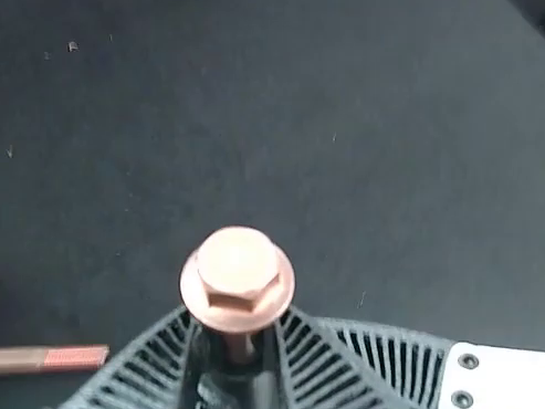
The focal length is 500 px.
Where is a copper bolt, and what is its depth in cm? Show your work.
Location: (238, 278)
Edges: (200, 320), (275, 245)
Size in pixels = sqrt((275 - 200)^2 + (320 - 245)^2) = 106 px
Physical size: about 2.3 cm
Distance = focal length * physical size / size in pixels = 500 * 2.3 / 106 = 10.8 cm
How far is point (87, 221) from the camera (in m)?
0.305
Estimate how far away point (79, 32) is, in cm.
38.5
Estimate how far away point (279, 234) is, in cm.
33.1
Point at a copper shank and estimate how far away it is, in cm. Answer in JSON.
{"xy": [21, 360], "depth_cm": 25.5}
